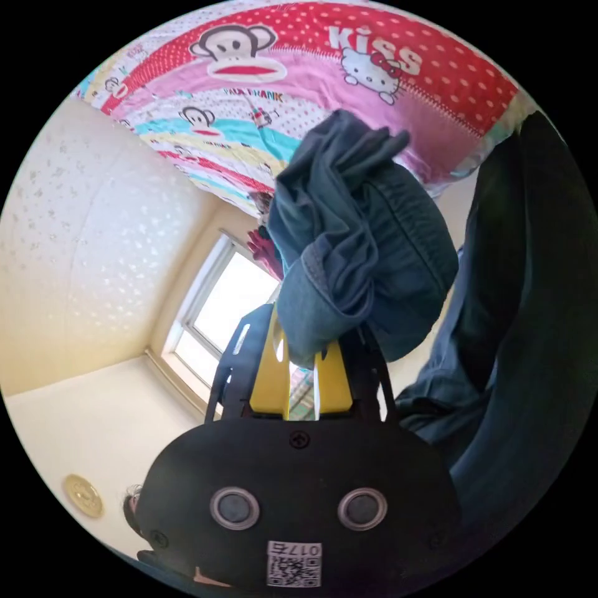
For this image, determine the depth of the surface at x=147, y=240. Report lengths in meters. Digits only.
Answer:
1.02
Tell me how far it is between the surface at x=345, y=436 and the surface at x=214, y=287. Report lengths in meters. Digits only.
Answer:
1.98
which one closer to camera, the surface at x=260, y=286 or the surface at x=345, y=436?
Answer:
surface at x=345, y=436
Which one is less deep in the scene, the surface at x=243, y=294 or the surface at x=257, y=364?
Answer:
surface at x=257, y=364
Let me check the distance from the surface at x=257, y=364 to the surface at x=193, y=257. Report lengths in meters. Digits only.
Answer:
1.90
